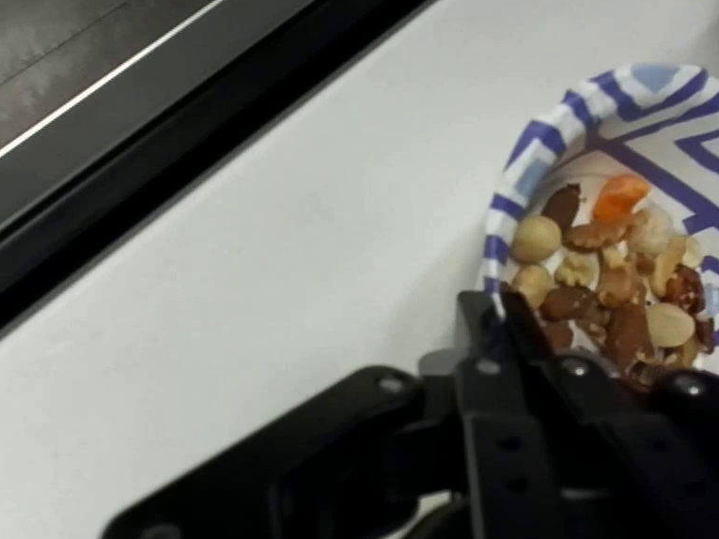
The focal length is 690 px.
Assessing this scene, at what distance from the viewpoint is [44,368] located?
0.556 feet

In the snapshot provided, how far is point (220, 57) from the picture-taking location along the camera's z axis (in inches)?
8.68

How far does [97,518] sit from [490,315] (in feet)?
0.367

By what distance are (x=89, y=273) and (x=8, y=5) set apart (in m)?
0.924

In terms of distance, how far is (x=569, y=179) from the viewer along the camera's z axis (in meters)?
0.205

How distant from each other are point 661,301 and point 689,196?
3.2 cm

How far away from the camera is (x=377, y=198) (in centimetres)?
19.7

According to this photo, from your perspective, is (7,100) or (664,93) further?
(7,100)

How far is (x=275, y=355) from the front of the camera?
0.623ft

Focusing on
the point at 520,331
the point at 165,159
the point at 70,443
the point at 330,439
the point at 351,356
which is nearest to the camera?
the point at 330,439

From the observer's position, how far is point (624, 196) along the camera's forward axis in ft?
0.668

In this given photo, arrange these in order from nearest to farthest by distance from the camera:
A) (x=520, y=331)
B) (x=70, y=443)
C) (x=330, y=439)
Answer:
(x=330, y=439), (x=520, y=331), (x=70, y=443)

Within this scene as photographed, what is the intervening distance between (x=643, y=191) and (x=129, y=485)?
0.543ft

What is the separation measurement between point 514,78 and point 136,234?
4.74 inches

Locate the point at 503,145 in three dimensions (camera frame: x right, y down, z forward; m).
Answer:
(0.044, -0.038, 0.210)

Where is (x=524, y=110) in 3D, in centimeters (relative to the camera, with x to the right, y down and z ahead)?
(5.1, -4.9, 21.2)

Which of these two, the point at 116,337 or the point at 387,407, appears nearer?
the point at 387,407

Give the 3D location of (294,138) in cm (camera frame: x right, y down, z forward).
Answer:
(-1.8, -3.6, 18.8)

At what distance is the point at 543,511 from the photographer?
83mm

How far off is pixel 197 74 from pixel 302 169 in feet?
0.191

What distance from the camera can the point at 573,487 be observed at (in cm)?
10.6

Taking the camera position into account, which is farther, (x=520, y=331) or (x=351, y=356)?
(x=351, y=356)

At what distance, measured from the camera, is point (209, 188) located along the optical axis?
0.180m
